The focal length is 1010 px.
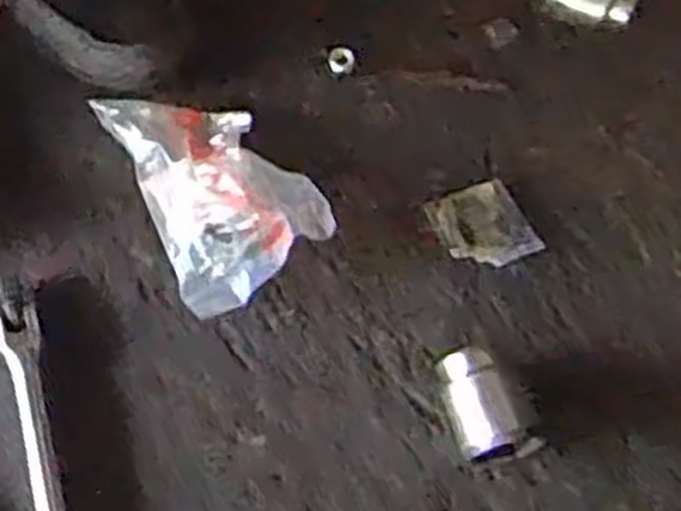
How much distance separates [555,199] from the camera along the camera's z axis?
73.1 cm

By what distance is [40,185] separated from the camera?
0.662 metres

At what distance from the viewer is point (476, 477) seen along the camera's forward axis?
62.9 cm

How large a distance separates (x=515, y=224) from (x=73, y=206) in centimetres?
29.3

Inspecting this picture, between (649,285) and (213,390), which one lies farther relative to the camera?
(649,285)

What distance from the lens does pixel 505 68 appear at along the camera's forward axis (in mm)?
767

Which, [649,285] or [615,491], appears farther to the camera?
[649,285]

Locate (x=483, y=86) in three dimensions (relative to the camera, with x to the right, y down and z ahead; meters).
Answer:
(0.100, -0.124, 0.763)

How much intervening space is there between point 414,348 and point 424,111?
0.186 metres

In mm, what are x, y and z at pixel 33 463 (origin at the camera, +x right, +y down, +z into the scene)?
(-178, 121, 576)

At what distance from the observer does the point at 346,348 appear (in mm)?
653

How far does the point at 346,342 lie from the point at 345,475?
0.081 metres

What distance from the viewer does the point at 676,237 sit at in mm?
725

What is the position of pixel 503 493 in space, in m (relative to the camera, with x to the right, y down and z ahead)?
(0.089, 0.136, 0.627)

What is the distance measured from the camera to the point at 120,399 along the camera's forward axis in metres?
0.619

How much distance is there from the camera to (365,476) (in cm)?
62.3

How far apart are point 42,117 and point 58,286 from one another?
0.122 m

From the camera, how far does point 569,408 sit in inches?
25.80

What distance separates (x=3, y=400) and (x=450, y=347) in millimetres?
277

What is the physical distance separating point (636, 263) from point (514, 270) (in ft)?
0.274

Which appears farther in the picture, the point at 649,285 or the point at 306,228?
the point at 649,285
